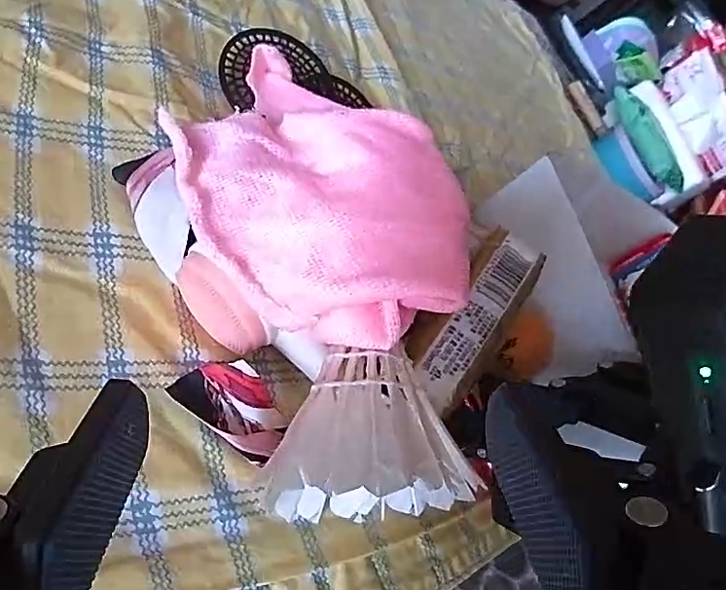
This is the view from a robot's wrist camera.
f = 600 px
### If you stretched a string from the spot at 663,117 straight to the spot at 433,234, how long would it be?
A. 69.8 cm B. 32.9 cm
A. 69.8 cm

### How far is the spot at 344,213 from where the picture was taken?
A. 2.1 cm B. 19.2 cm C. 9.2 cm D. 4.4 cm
B. 19.2 cm

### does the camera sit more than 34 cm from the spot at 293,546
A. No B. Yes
A. No

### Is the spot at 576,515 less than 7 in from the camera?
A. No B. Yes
B. Yes

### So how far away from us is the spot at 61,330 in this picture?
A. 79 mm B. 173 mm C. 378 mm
B. 173 mm

